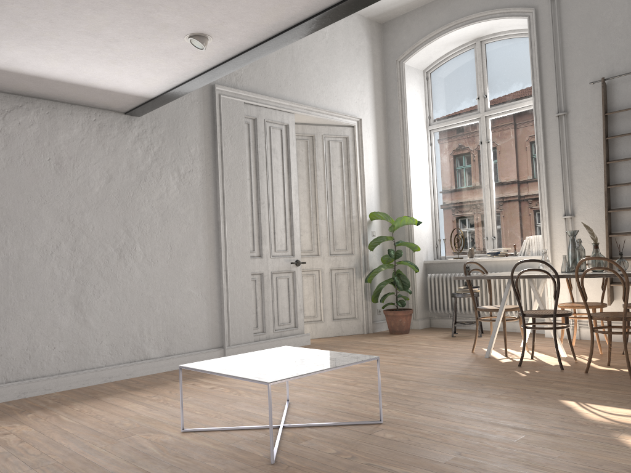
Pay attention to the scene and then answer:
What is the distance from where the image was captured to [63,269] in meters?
4.66

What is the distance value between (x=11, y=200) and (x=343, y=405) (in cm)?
310

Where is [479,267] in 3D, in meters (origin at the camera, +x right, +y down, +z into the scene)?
(2.15, 0.35, 7.20)

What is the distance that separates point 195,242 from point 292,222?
4.56 feet

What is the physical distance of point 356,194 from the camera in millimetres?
7397

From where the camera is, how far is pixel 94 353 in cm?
480

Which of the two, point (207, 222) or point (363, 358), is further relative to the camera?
point (207, 222)

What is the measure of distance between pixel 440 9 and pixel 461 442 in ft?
20.1

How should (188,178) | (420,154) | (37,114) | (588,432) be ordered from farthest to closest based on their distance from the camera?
1. (420,154)
2. (188,178)
3. (37,114)
4. (588,432)

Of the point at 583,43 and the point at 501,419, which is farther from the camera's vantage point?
the point at 583,43

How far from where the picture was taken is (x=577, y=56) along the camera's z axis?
19.8ft

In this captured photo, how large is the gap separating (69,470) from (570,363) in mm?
3999

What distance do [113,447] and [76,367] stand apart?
1.91 meters

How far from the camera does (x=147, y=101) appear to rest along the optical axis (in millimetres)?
4807

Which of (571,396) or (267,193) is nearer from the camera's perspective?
(571,396)

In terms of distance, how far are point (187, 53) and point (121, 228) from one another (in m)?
1.95

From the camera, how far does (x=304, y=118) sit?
6970 millimetres

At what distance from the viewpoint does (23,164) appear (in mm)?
4492

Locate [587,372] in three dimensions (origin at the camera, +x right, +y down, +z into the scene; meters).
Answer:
(2.15, 1.04, 4.32)

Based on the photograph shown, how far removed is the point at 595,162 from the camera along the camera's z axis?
590 cm

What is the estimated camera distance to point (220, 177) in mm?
5846

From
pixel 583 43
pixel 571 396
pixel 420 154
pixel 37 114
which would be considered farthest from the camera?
pixel 420 154

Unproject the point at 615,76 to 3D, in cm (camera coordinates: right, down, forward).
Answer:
(313, -172, 570)
